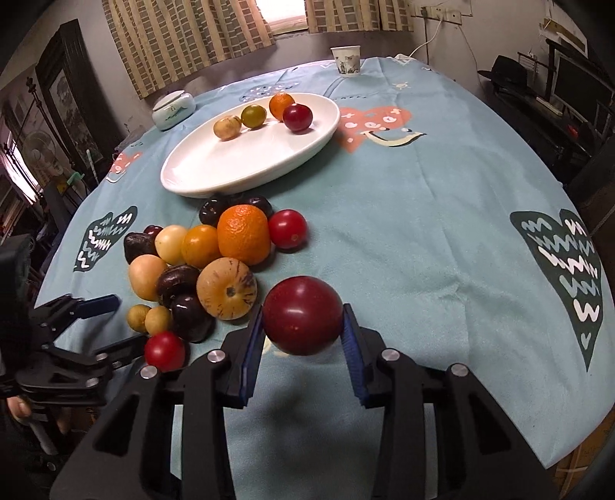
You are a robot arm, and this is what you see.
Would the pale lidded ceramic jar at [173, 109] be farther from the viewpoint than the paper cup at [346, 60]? Yes.
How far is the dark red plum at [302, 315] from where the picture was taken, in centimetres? Around 9.7 centimetres.
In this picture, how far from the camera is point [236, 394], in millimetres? Depth: 61 millimetres.
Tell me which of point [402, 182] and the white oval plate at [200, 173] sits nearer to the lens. Point [402, 182] sits closer.
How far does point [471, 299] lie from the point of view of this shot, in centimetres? Roughly 12.0 centimetres from the viewpoint.
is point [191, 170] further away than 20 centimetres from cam Yes.
